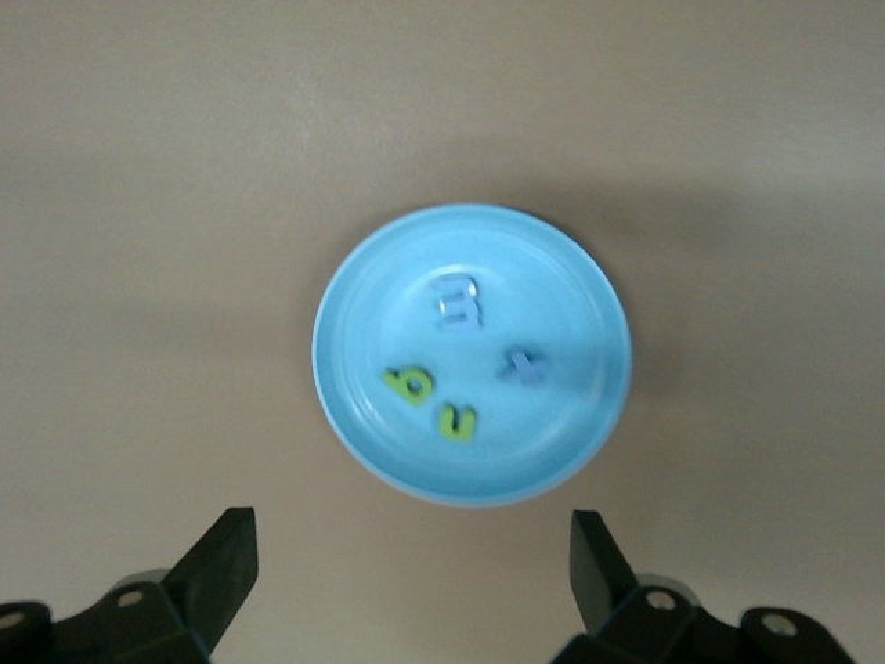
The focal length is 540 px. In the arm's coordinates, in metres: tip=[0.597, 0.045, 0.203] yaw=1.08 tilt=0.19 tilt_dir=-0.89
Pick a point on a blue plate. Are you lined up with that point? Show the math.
Blue plate: pixel (472, 338)
Spot straight below the gripper: (453, 352)
Error right in the picture ≈ 0.013 m
Error up in the picture ≈ 0.010 m
Picture right, in the arm's axes = (cos(yaw), sin(yaw)) = (cos(1.08), sin(1.08)) = (0.471, 0.882)
Picture up, in the arm's axes = (-sin(yaw), cos(yaw)) = (-0.882, 0.471)
Move = error right × picture right + error up × picture up = 0.013 × (0.471, 0.882) + 0.010 × (-0.882, 0.471) = (-0.003, 0.016) m
Target = tip + move = (0.597, 0.045) + (-0.003, 0.016) = (0.594, 0.061) m
Distance to move = √((-0.003)² + 0.016²) = 0.016 m
Lined up (within 0.02 m)? 0.016 < 0.02, so yes
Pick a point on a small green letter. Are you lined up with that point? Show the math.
Small green letter: pixel (412, 383)
Spot straight below the gripper: (453, 352)
Error right in the picture ≈ -0.029 m
Error up in the picture ≈ -0.022 m
Picture right, in the arm's axes = (cos(yaw), sin(yaw)) = (cos(1.08), sin(1.08)) = (0.471, 0.882)
Picture up, in the arm's axes = (-sin(yaw), cos(yaw)) = (-0.882, 0.471)
Move = error right × picture right + error up × picture up = -0.029 × (0.471, 0.882) + (-0.022) × (-0.882, 0.471) = (0.006, -0.036) m
Target = tip + move = (0.597, 0.045) + (0.006, -0.036) = (0.603, 0.009) m
Distance to move = √(0.006² + (-0.036)²) = 0.036 m
Lined up (within 0.02 m)? 0.036 ≥ 0.02, so no
